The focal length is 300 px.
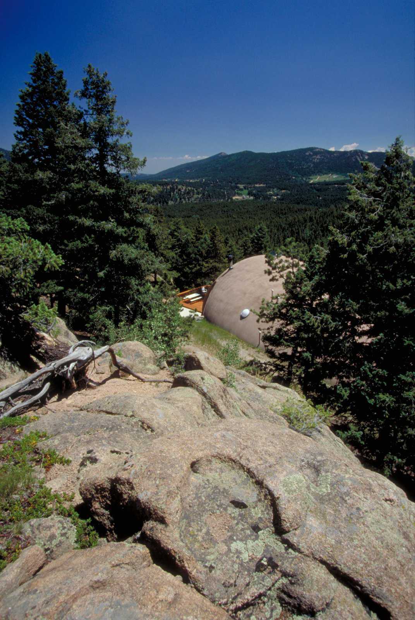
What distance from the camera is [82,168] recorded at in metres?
13.8

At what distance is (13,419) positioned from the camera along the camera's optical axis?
5504mm

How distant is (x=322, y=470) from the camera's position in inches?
150

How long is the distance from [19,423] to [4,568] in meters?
2.81

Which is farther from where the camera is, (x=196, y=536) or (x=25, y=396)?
(x=25, y=396)

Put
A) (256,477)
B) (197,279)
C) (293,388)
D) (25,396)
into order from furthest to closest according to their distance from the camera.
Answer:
(197,279), (293,388), (25,396), (256,477)

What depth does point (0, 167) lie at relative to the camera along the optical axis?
71.4ft

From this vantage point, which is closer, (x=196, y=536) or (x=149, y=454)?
(x=196, y=536)

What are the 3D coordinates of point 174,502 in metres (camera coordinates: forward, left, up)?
(3.22, 0.36, -2.04)

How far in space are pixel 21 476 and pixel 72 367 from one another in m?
3.68

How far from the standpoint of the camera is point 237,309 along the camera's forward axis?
24.2 m

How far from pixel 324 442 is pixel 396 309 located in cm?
722

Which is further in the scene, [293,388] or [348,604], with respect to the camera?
[293,388]

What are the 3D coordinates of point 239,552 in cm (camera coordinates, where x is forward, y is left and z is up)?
(292, -31, -234)

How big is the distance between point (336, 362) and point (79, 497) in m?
11.8

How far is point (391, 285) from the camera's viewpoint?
432 inches

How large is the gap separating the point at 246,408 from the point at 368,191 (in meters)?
10.9

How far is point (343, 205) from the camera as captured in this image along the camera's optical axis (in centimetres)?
1395

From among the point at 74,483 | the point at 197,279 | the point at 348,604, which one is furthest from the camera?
the point at 197,279

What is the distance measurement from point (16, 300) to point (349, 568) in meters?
9.05

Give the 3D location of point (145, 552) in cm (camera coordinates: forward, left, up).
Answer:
(298, 61, -239)

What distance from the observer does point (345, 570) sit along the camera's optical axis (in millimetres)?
2818

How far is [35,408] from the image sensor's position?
6.89 m
